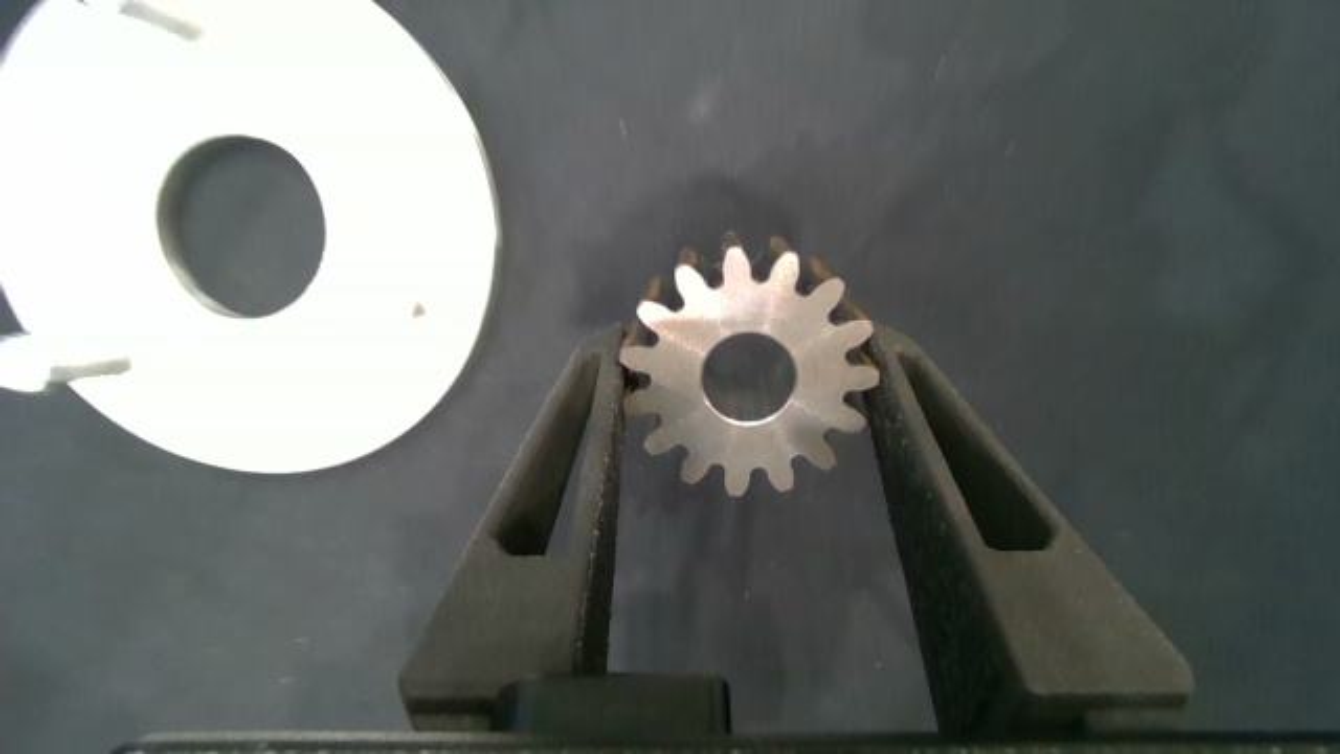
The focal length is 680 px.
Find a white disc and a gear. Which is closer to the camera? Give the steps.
White disc: pixel (281, 390), depth ≈ 19.2 cm
Gear: pixel (761, 306), depth ≈ 10.4 cm
Compare the depths: 10.4 < 19.2
Answer: gear
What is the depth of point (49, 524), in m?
0.209
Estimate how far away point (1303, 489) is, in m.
0.191
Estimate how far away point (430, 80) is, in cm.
17.4
